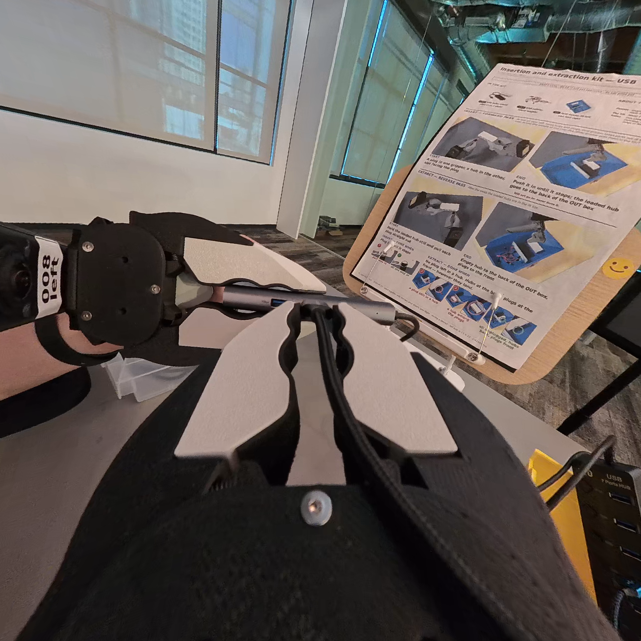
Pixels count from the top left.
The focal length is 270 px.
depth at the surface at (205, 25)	220.1 cm
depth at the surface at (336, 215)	452.5 cm
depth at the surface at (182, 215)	16.1 cm
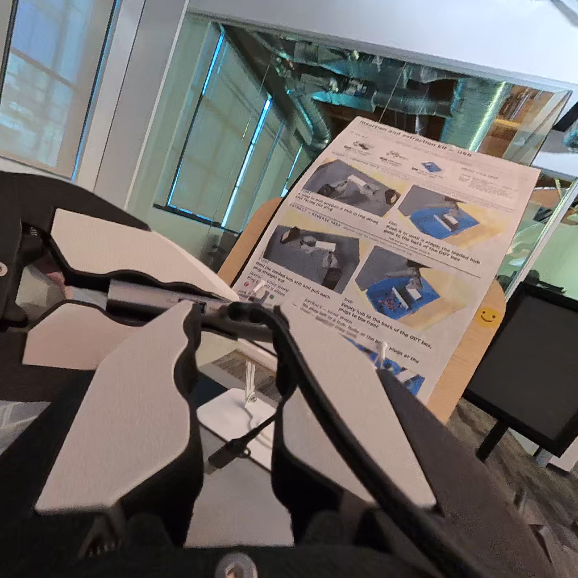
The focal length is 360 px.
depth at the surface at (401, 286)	47.3 cm
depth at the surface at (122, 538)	5.7 cm
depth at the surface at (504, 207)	52.8 cm
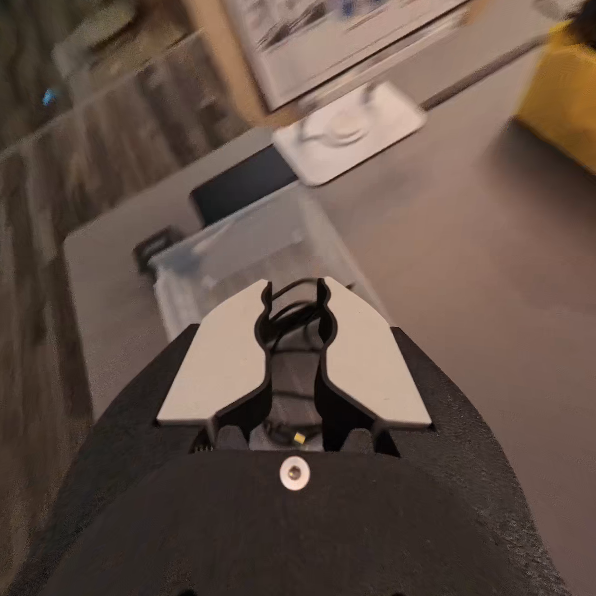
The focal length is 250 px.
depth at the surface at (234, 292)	39.0 cm
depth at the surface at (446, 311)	32.5 cm
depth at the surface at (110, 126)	181.4 cm
